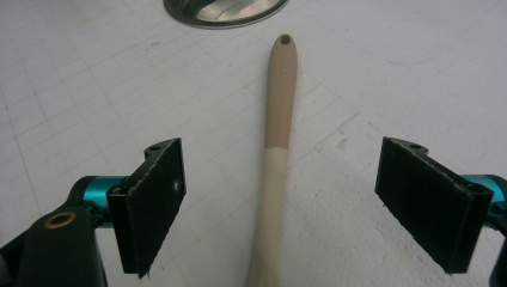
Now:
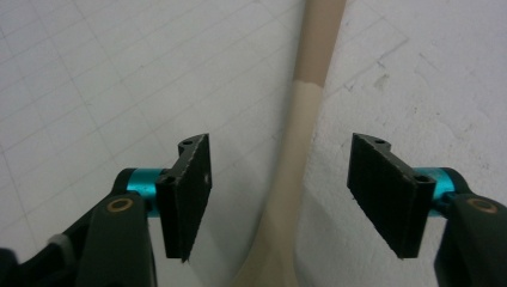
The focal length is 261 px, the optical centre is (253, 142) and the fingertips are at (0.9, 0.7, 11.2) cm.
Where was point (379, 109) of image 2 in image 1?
[342, 165]
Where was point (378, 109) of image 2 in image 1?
[341, 165]
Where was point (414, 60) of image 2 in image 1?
[365, 127]
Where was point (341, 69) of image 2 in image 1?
[311, 136]
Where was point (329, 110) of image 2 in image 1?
[304, 167]
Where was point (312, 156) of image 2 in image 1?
[293, 204]
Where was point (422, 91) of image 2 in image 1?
[373, 150]
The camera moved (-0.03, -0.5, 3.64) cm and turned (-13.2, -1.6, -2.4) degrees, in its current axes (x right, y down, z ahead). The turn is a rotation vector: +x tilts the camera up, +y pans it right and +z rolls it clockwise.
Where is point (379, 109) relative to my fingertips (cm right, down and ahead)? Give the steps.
Match in image 1: (342, 165)
Lens distortion: small
Corrected for the turn = (342, 165) rotated by (13.2, 1.6, 2.4) degrees = (351, 108)
Parallax in x = 351 − 379 = -28 px
Pixels from centre = 351 − 253 = 98 px
Depth = (focal length × move right − pixels from centre × move ahead) ÷ parallax = (261 × (-0.03) − 98 × 3.64) ÷ (-28) = (-7.83 − 356.72) ÷ (-28) = -364.55 ÷ (-28) = 13.0 cm
Right of the camera = (x − centre x) × depth ÷ focal length = (379 − 253) × 13.0 ÷ 261 = 6.3 cm
Down from the camera = (y − centre y) × depth ÷ focal length = (109 − 142) × 13.0 ÷ 261 = -1.6 cm
Offset = (right, down, depth) − fingertips = (6.3, -1.6, 13.0) − (0.9, 0.7, 11.2) = (5.4, -2.3, 1.8) cm
Would the fingertips close on that exact spot? no
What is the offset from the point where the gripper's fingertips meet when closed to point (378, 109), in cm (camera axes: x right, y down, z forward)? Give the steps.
Match in image 1: (341, 165)
Lens distortion: small
Corrected for the turn = (341, 165) rotated by (13.2, 1.6, 2.4) degrees = (350, 108)
Parallax in x = 350 − 378 = -28 px
Pixels from centre = 350 − 253 = 97 px
Depth = (focal length × move right − pixels from centre × move ahead) ÷ parallax = (261 × (-0.03) − 97 × 3.64) ÷ (-28) = (-7.83 − 353.08) ÷ (-28) = -360.91 ÷ (-28) = 12.9 cm
Right of the camera = (x − centre x) × depth ÷ focal length = (378 − 253) × 12.9 ÷ 261 = 6.2 cm
Down from the camera = (y − centre y) × depth ÷ focal length = (109 − 142) × 12.9 ÷ 261 = -1.6 cm
Offset = (right, down, depth) − fingertips = (6.2, -1.6, 12.9) − (0.9, 0.7, 11.2) = (5.3, -2.3, 1.7) cm
Would the fingertips close on that exact spot? no
